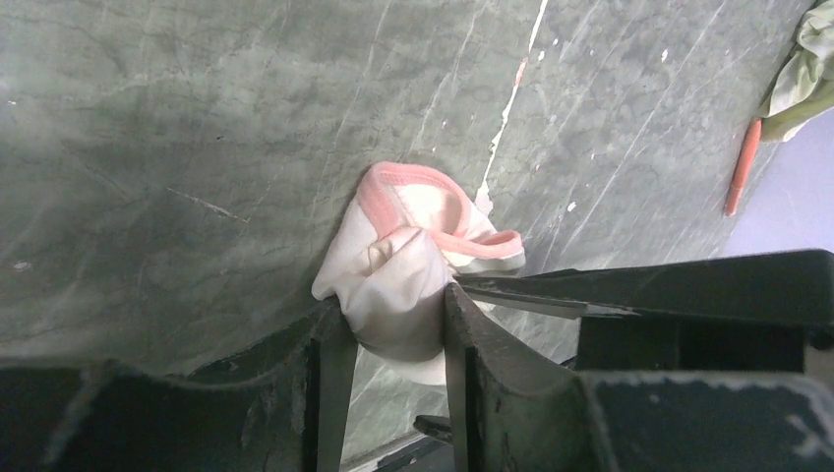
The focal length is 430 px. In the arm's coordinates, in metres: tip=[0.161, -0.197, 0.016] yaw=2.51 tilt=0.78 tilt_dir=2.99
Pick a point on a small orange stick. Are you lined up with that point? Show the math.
Small orange stick: at (754, 132)
Spot straight below the gripper: (398, 288)
Gap right in the image: about 0.431 m
Gap up in the image: about -0.028 m (as if seen from straight overhead; perspective puts the point's pixel above the landing spot)
Image right, in the arm's axes = (cos(yaw), sin(yaw)) = (cos(2.51), sin(2.51)) = (-0.807, 0.590)
Image up, in the arm's axes = (-sin(yaw), cos(yaw)) = (-0.590, -0.807)
Move = gap right * image right + gap up * image up = 0.431 * (-0.807, 0.590) + (-0.028) * (-0.590, -0.807) = (-0.331, 0.277) m
Target = tip + move = (0.161, -0.197) + (-0.331, 0.277) = (-0.170, 0.080) m
Distance to move = sqrt((-0.331)^2 + 0.277^2) = 0.432 m
Lined up (within 0.02 m)? 0.432 >= 0.02, so no
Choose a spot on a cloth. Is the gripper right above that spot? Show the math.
Cloth: at (415, 238)
Spot straight below the gripper: (398, 288)
Gap right in the image: about 0.004 m
Gap up in the image: about 0.020 m
Image right, in the arm's axes = (cos(yaw), sin(yaw)) = (cos(2.51), sin(2.51)) = (-0.807, 0.590)
Image up, in the arm's axes = (-sin(yaw), cos(yaw)) = (-0.590, -0.807)
Move = gap right * image right + gap up * image up = 0.004 * (-0.807, 0.590) + 0.020 * (-0.590, -0.807) = (-0.015, -0.014) m
Target = tip + move = (0.161, -0.197) + (-0.015, -0.014) = (0.146, -0.211) m
Distance to move = sqrt((-0.015)^2 + (-0.014)^2) = 0.021 m
Lined up (within 0.02 m)? 0.021 >= 0.02, so no
